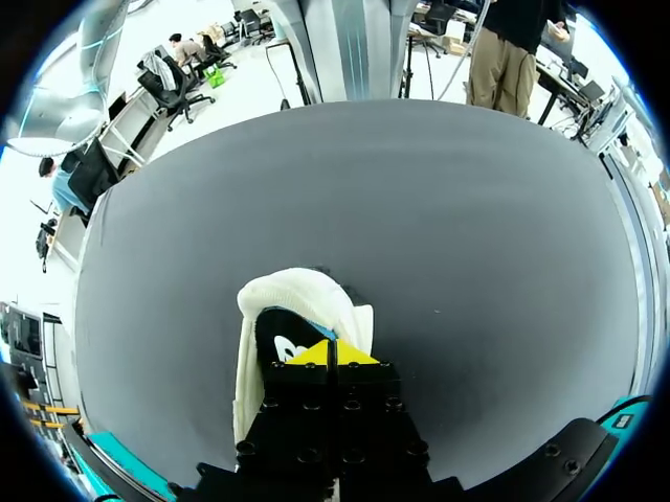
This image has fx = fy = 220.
Depth-wise, point (190,322) or point (369,159): which comes first?
Point (190,322)
Depth-wise, point (343,172) or point (326,321): which comes first?
Point (326,321)
Depth-wise, point (367,213) or point (340,335): which comes first?
Point (340,335)
